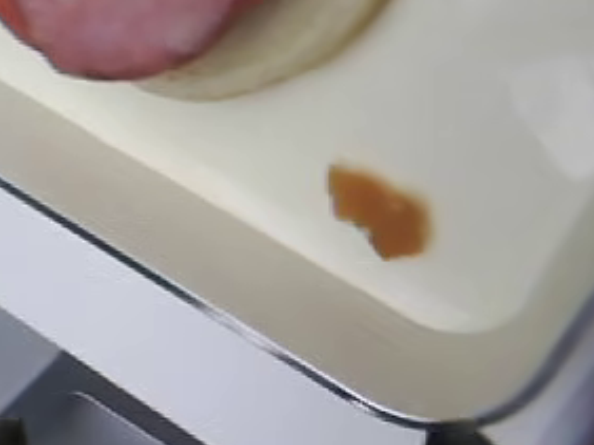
range to the spot at pixel (481, 133) (millimetres) ... 210
the spot at pixel (83, 157) z-depth (millimetres) ... 248
3D distance between the spot at pixel (569, 374) and the spot at pixel (426, 374) (millimetres) ... 31
the spot at pixel (569, 374) depth (from camera) (millimetres) ... 227
